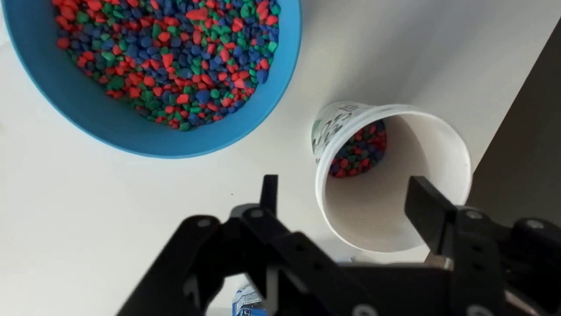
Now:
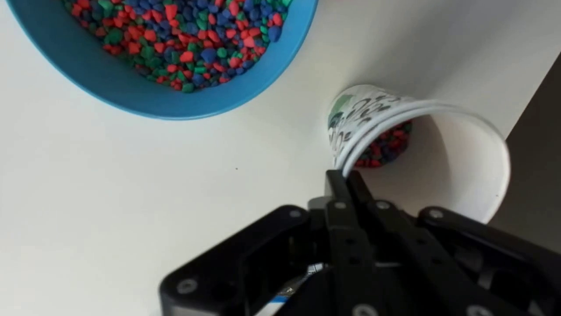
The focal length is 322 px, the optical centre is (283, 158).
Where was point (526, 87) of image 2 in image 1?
[494, 110]
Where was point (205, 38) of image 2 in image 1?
[199, 81]
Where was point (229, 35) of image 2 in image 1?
[220, 77]
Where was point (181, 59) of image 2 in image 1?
[178, 101]
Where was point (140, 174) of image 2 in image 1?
[142, 203]
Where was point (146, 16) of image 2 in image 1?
[145, 65]
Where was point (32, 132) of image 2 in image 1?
[39, 169]
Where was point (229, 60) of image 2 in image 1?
[221, 100]
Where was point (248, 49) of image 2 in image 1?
[238, 90]
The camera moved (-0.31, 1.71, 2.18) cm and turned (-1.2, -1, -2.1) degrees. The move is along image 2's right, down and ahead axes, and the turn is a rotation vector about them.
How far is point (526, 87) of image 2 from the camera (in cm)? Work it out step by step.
Same point in image 1: (494, 110)
Lens distortion: small
With the camera's turn undone = (494, 110) rotated by (1.2, 1, 2.1) degrees = (505, 110)
Parallax in y = 110 − 87 = 23 px
Pixels from centre = 110 − 158 = -48 px
Depth = (focal length × move down − pixels from centre × move ahead) ÷ parallax = (322 × 1.71 − (-48) × 2.18) ÷ 23 = (550.62 − (-104.64)) ÷ 23 = 655.26 ÷ 23 = 28.5 cm
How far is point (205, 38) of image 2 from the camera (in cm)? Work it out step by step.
Same point in image 1: (199, 81)
Lens distortion: small
With the camera's turn undone = (199, 81) rotated by (1.2, 1, 2.1) degrees = (208, 71)
Parallax in y = 71 − 38 = 33 px
Pixels from centre = 71 − 158 = -87 px
Depth = (focal length × move down − pixels from centre × move ahead) ÷ parallax = (322 × 1.71 − (-87) × 2.18) ÷ 33 = (550.62 − (-189.66)) ÷ 33 = 740.28 ÷ 33 = 22.4 cm
